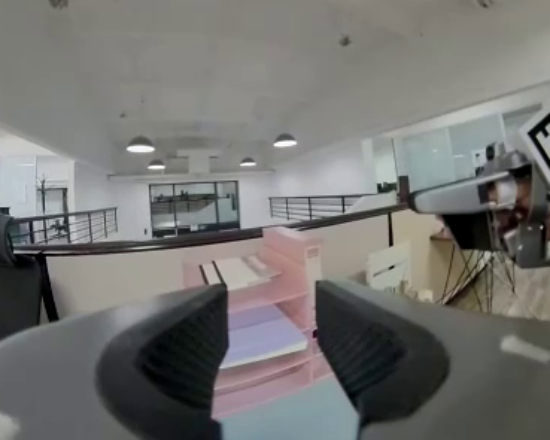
[request] Distance of the point at column 280, row 26 from the lens? Answer in a sentence.
[reply] Along the camera's viewing axis, the point at column 280, row 26 is 2.35 meters out.
[request] How far apart, point to point, are the point at column 301, row 105 and the point at column 207, row 146? Answer in a sentence.
[reply] The distance from the point at column 301, row 105 to the point at column 207, row 146 is 3.04 meters.
[request] Give me the depth of the point at column 207, row 146. Answer in a sentence.
[reply] The point at column 207, row 146 sits 6.14 meters from the camera.
[request] is the camera less than 11 meters away from the point at column 198, row 169
[reply] Yes.
[request] I want to know how far the point at column 228, row 148 is from the camera. Answer in a sentence.
[reply] The estimated depth of the point at column 228, row 148 from the camera is 6.50 meters.
[request] what's the real distance the point at column 136, row 115 to the point at column 275, row 102
Answer in a sentence.
[reply] From the point at column 136, row 115 to the point at column 275, row 102 it is 3.08 meters.
